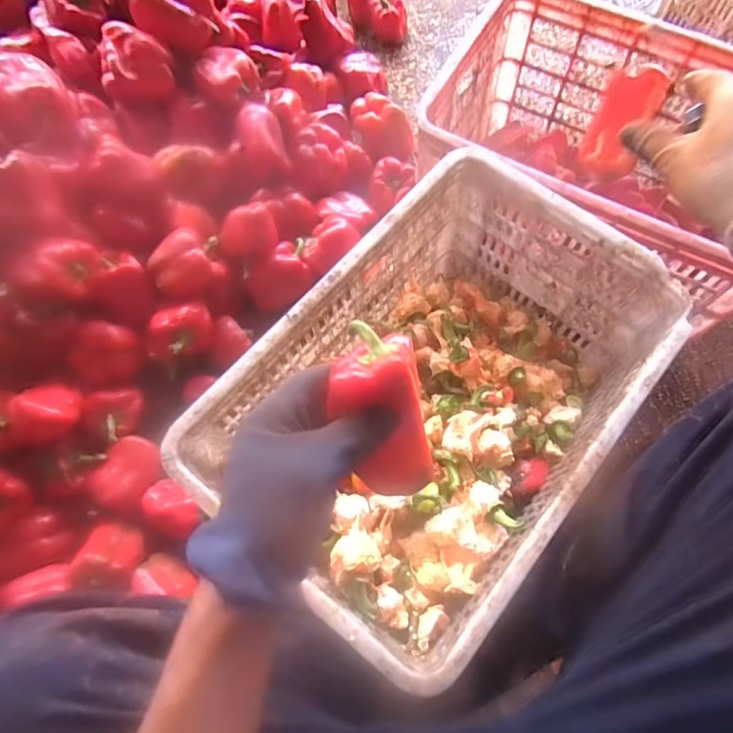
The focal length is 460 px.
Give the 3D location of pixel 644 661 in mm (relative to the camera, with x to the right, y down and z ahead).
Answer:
(206, 219, 319)

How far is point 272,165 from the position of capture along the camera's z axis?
2.581 ft

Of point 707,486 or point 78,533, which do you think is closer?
point 707,486

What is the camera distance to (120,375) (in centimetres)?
73.8

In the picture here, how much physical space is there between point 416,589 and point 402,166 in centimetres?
67.4

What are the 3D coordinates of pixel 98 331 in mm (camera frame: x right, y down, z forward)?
(-382, -49, 704)

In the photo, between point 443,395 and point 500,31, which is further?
point 500,31

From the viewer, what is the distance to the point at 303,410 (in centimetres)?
29.1

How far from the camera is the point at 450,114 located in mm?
698

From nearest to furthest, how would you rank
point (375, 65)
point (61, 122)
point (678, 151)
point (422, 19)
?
point (678, 151)
point (61, 122)
point (375, 65)
point (422, 19)

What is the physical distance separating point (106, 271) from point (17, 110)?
0.243m

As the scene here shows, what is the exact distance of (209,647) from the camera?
24.7 cm

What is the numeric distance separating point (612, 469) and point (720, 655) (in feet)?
0.535

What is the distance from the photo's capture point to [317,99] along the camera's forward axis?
88.4cm

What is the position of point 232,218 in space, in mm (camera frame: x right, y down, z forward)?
(-199, -222, 730)

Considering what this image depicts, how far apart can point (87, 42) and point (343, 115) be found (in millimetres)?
410

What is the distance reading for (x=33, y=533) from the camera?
686 millimetres

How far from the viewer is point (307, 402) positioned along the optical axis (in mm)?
294

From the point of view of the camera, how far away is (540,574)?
496 mm

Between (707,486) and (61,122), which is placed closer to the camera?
(707,486)

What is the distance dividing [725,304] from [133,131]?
94.5 cm

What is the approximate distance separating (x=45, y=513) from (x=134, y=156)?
52.7 centimetres

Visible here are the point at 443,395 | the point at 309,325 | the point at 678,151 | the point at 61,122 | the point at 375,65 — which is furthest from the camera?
the point at 375,65
